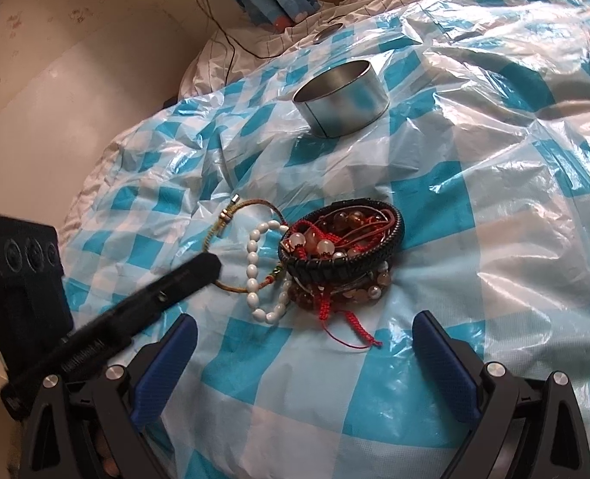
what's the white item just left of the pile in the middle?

a beaded bracelet

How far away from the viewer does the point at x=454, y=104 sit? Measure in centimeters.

About 16.3 cm.

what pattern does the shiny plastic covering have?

It has a blue and white check pattern.

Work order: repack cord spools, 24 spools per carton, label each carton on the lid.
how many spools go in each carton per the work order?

24 spools

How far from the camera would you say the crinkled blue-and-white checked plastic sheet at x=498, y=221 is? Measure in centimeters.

About 10.9 cm.

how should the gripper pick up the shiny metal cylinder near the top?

Grip it gently by the sides so the thin wall doesn't get dented.

